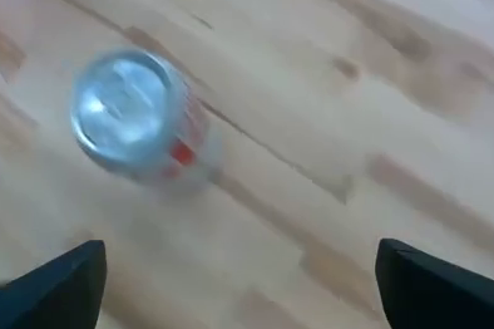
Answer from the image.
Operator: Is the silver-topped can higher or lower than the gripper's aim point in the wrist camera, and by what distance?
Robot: Up by 0.6 in
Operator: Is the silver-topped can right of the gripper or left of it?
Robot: Left
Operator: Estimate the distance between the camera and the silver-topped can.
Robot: Roughly 7.8 in
